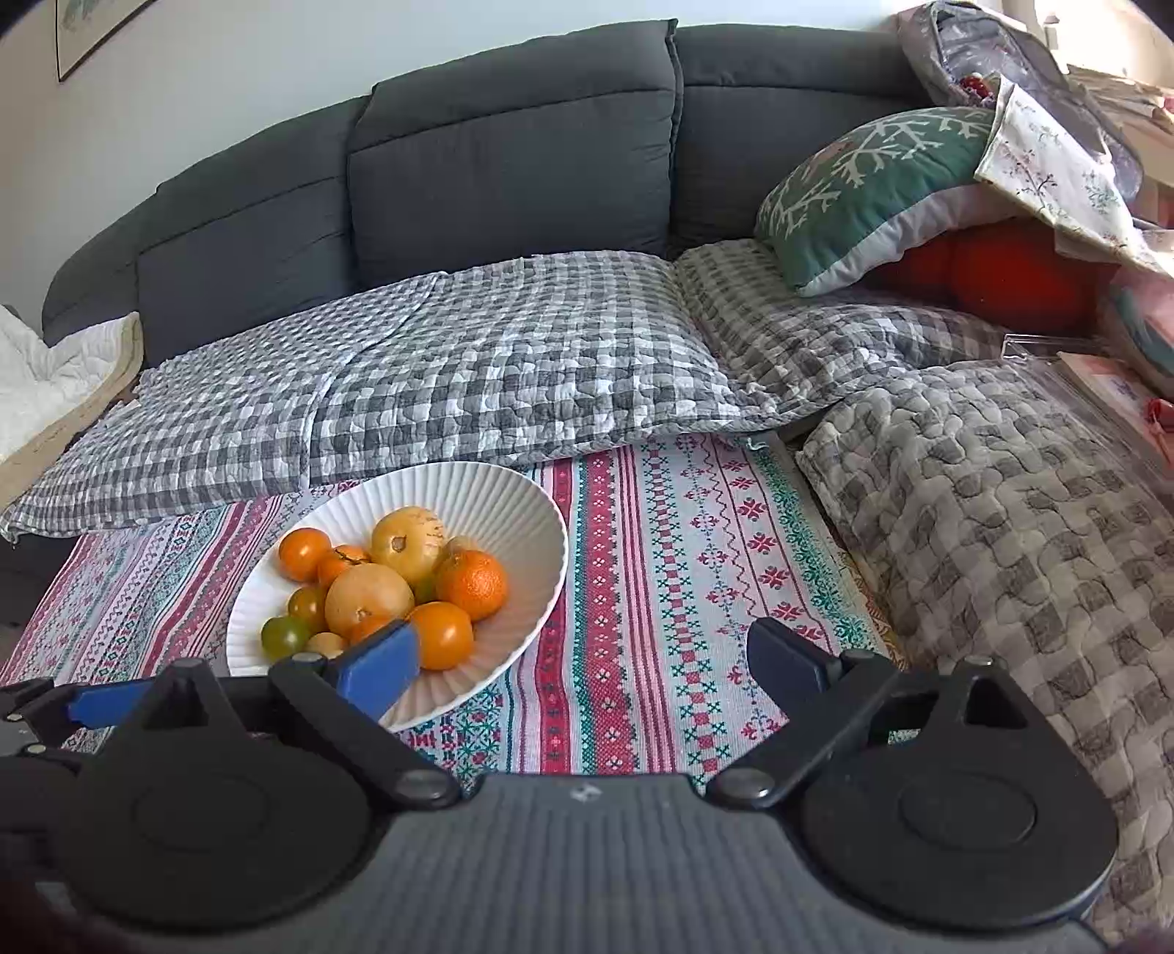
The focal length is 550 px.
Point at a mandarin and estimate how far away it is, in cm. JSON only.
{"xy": [471, 585], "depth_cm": 26.7}
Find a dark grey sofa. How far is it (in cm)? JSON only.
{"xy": [513, 147], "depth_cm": 73.8}
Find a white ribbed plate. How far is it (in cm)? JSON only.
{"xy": [543, 579], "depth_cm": 27.3}
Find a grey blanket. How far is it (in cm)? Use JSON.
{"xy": [990, 500], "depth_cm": 22.3}
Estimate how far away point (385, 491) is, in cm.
36.9
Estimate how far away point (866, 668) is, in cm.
8.2
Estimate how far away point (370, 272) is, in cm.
87.9
